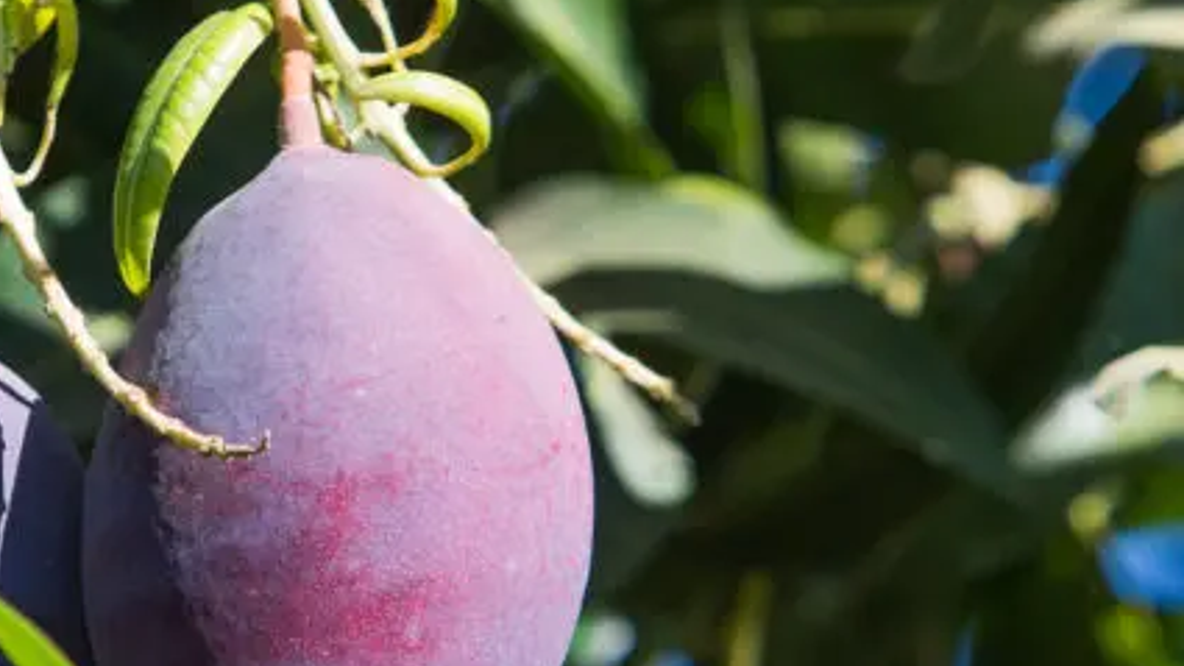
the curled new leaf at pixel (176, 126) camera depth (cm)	80.1
